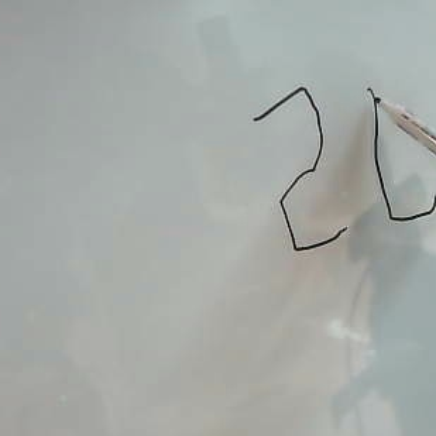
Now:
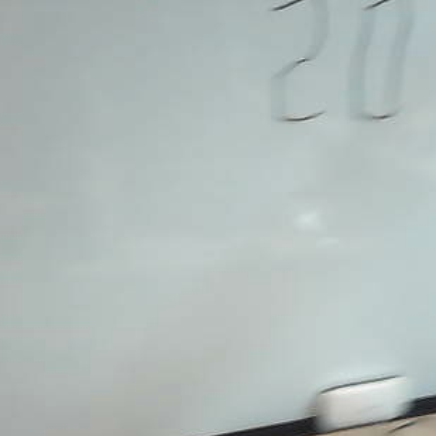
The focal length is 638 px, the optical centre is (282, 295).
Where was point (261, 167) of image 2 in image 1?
[291, 316]
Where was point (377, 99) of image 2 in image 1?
[410, 190]
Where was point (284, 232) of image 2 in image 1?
[343, 387]
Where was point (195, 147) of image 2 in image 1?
[201, 318]
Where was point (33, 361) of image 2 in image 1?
out of view
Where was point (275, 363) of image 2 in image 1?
out of view
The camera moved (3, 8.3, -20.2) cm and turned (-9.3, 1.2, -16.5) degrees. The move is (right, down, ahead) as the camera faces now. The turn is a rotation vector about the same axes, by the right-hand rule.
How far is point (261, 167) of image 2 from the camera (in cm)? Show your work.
Match in image 1: (291, 316)
Lens distortion: small
With the camera's turn undone = (291, 316) rotated by (9.3, -1.2, 16.5) degrees = (286, 213)
Shift in y = 213 - 167 = 46 px
Pixels from centre = 213 - 295 = -82 px
Depth = (focal length * move down - pixels from centre * move ahead) / shift = (638 * 8.3 - (-82) * (-20.2)) / 46 = (5295.4 - 1656.4) / 46 = 3639 / 46 = 79.1 cm
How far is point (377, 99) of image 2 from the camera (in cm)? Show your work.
Match in image 1: (410, 190)
Lens distortion: small
With the camera's turn undone = (410, 190) rotated by (9.3, -1.2, 16.5) degrees = (441, 123)
Shift in x = 441 - 377 = 64 px
Pixels from centre = 441 - 282 = 159 px
Depth = (focal length * move right - pixels from centre * move ahead) / shift = (638 * 3 - 159 * (-20.2)) / 64 = (1914 - (-3211.8)) / 64 = 5125.8 / 64 = 80.1 cm
